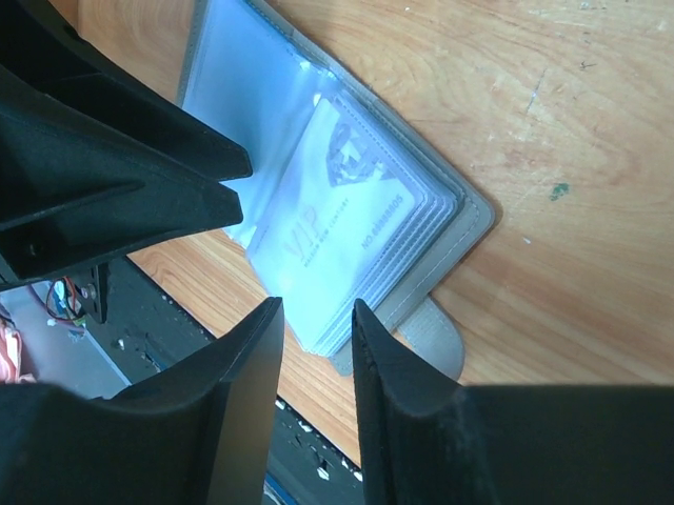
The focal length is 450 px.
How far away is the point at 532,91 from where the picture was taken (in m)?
0.125

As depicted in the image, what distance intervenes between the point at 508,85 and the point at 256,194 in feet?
0.368

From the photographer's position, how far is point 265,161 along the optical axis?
19.0cm

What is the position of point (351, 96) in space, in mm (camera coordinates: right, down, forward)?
(5, -55, 158)

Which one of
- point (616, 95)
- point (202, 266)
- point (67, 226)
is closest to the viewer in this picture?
point (616, 95)

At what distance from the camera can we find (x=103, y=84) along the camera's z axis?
0.165 m

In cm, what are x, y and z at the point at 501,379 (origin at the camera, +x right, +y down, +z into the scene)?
(5.6, 4.3, 15.3)

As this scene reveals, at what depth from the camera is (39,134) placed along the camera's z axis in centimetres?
13.7

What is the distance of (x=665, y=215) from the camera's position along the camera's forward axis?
0.112m

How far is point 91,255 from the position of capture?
0.161 meters

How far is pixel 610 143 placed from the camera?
0.116 metres

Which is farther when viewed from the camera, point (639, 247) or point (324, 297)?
point (324, 297)

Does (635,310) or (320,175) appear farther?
(320,175)

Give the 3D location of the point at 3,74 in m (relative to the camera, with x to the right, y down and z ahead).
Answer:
(-0.096, -0.051, 0.128)

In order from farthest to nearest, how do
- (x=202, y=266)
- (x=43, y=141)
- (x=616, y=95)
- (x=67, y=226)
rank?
(x=202, y=266) → (x=67, y=226) → (x=43, y=141) → (x=616, y=95)

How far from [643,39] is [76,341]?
0.527 m

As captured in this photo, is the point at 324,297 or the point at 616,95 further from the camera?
the point at 324,297

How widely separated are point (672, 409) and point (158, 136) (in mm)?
184

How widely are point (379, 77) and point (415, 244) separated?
0.059 metres

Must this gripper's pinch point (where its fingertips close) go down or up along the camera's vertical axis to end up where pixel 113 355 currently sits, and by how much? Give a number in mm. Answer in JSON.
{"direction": "down", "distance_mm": 73}

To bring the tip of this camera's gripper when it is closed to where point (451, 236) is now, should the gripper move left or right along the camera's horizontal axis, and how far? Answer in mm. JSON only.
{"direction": "right", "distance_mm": 45}

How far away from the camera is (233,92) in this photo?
7.55 inches

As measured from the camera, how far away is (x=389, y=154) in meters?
0.146

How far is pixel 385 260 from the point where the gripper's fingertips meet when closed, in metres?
0.031

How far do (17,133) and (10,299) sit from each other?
2.097 feet

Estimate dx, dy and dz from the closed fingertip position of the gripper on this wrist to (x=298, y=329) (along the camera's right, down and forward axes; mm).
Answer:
(-9, 15, 50)

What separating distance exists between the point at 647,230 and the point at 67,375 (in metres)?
0.595
